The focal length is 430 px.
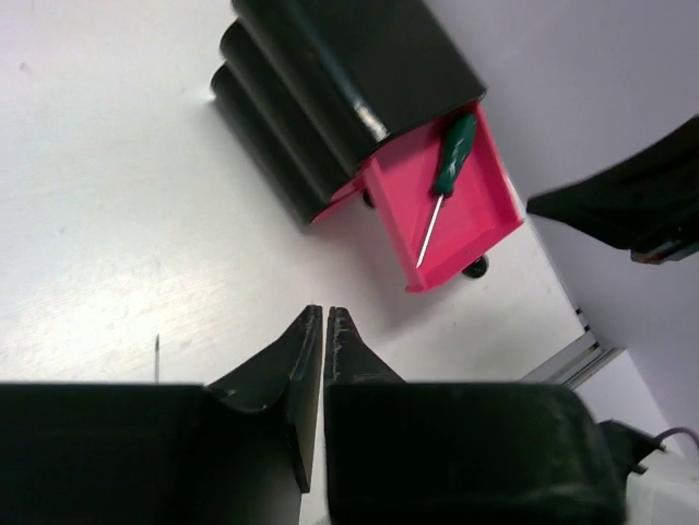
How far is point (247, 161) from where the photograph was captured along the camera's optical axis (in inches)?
19.72

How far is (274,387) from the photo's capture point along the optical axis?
0.078m

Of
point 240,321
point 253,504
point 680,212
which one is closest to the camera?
point 253,504

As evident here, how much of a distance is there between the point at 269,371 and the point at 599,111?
2.272ft

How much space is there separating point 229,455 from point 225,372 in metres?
0.399

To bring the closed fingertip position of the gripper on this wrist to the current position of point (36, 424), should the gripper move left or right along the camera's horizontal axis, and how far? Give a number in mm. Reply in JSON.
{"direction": "left", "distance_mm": 18}

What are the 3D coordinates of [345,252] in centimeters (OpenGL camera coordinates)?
(0.5, 1.8, -52.0)

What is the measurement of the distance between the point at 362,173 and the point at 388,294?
186mm

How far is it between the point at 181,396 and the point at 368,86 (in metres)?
0.368

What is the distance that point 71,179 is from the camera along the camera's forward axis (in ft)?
1.356

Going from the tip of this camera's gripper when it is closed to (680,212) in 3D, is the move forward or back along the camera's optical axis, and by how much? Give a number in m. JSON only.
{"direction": "forward", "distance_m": 0.109}

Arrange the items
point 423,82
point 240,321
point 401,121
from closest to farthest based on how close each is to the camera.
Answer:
point 401,121 < point 423,82 < point 240,321

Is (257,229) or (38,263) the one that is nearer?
(38,263)

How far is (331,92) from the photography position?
361mm

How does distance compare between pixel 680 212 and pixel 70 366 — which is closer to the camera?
pixel 680 212

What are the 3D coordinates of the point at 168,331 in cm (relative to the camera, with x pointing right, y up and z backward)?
(-16.5, -6.2, -40.9)

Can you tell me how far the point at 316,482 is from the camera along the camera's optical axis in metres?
0.063

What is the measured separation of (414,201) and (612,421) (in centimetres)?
32.5

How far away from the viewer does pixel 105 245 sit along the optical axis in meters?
0.409

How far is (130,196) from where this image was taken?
43.2 centimetres

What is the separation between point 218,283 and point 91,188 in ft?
0.507

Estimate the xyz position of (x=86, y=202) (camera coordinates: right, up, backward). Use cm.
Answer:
(-24.7, 6.2, -41.3)

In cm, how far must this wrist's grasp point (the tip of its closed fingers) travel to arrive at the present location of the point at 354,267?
37.0

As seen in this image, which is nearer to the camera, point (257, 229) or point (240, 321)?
point (240, 321)

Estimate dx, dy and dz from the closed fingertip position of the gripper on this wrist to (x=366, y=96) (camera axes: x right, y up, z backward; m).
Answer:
(0.027, 0.159, -0.210)

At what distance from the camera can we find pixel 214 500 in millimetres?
40

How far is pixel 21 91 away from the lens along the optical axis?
41.9 cm
